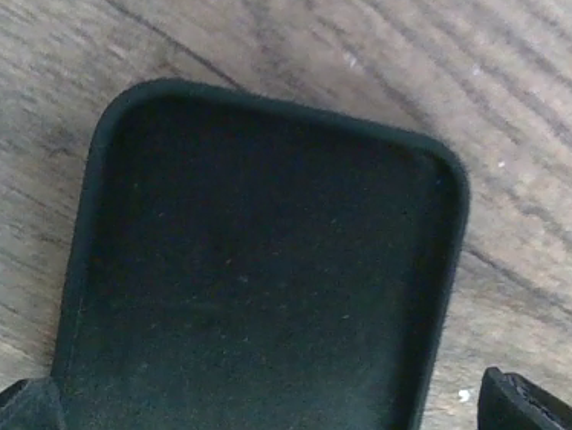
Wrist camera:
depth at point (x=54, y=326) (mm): 116
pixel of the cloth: Not in view.
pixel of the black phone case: (x=260, y=326)
